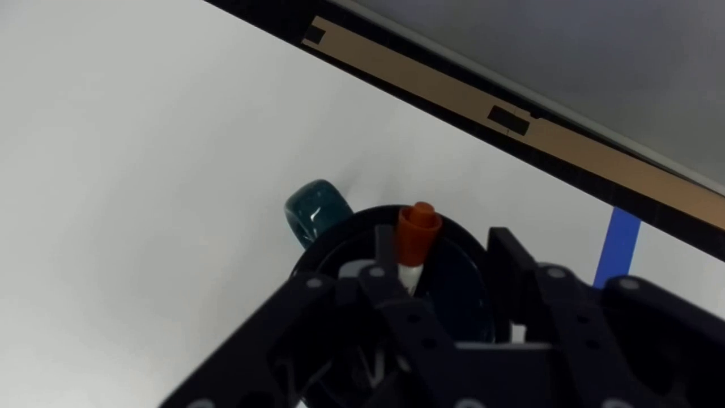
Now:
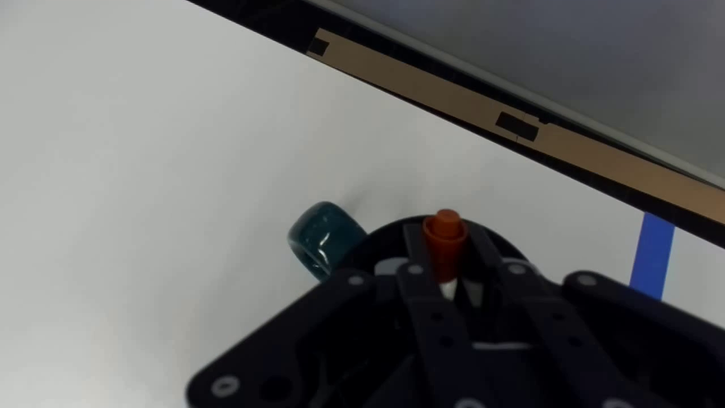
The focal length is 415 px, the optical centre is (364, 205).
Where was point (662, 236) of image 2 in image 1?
[629, 230]
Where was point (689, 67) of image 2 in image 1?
[677, 68]
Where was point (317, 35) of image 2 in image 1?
[313, 23]
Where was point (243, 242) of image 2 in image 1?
[233, 224]
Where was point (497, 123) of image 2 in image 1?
[489, 117]
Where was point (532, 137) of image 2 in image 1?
[522, 131]
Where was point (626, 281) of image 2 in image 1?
[593, 270]
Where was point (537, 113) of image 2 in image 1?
[530, 108]
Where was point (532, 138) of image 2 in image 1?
[523, 132]
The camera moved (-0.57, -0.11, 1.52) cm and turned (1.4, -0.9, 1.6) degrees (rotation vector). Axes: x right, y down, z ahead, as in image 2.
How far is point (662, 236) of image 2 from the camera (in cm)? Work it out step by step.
Same point in image 1: (629, 230)
Lens distortion: small
With the camera's turn undone = (629, 230) rotated by (-1.4, 0.9, -1.6) degrees = (639, 233)
Shift in x = 639 − 662 = -23 px
Pixels from centre = 639 − 364 = 275 px
Depth = (focal length × move right − pixels from centre × move ahead) / shift = (415 × (-0.57) − 275 × 1.52) / (-23) = (-236.55 − 418) / (-23) = -654.55 / (-23) = 28.5 cm
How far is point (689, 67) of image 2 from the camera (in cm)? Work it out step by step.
Same point in image 1: (677, 68)
Lens distortion: small
With the camera's turn undone = (677, 68) rotated by (-1.4, 0.9, -1.6) degrees = (681, 69)
Shift in x = 681 − 689 = -8 px, too small to triangulate
Depth by eye ≈ 87.7 cm
